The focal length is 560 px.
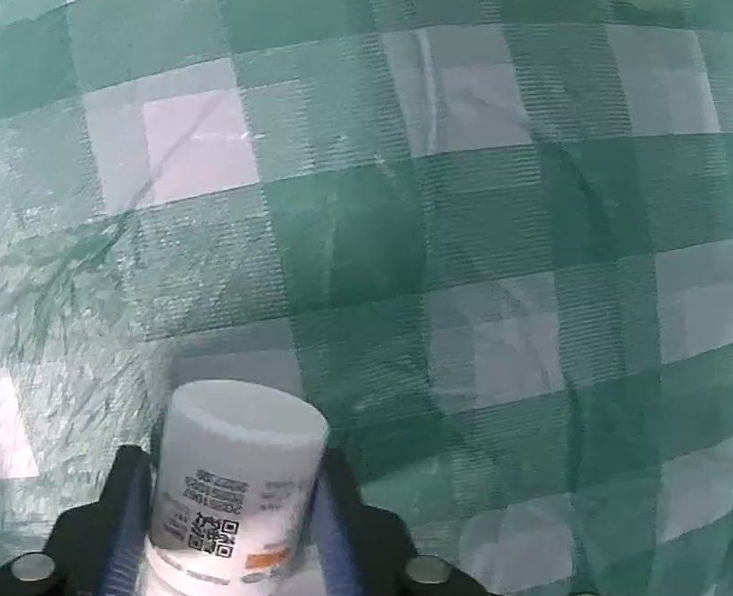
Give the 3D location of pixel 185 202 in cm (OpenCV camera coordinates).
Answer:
(-3.9, -2.1, 11.6)

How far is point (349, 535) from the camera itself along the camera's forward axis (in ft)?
0.293

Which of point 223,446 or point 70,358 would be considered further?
point 70,358

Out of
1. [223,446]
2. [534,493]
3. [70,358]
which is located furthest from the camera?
[534,493]

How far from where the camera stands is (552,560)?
0.465 feet

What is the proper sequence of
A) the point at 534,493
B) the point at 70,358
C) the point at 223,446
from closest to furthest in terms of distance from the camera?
the point at 223,446 < the point at 70,358 < the point at 534,493

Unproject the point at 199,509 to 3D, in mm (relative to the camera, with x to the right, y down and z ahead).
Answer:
(-30, 40, 95)

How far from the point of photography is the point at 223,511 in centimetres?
9.5

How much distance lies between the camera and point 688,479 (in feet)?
0.481

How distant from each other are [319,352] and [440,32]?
0.261 feet

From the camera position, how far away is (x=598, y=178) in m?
0.130

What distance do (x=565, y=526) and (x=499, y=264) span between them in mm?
76

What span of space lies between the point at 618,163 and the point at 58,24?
14.1cm

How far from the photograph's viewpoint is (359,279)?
0.124m

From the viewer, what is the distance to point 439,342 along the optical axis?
128 millimetres

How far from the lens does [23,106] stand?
4.21 inches

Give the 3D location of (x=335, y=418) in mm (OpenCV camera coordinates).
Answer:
(-7, 28, 127)

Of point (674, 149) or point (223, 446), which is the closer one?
point (223, 446)

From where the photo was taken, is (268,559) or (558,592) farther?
(558,592)

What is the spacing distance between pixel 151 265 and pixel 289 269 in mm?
31

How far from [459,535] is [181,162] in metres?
0.114

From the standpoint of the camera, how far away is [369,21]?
11.7 cm

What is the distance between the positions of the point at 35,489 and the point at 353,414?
0.084 m
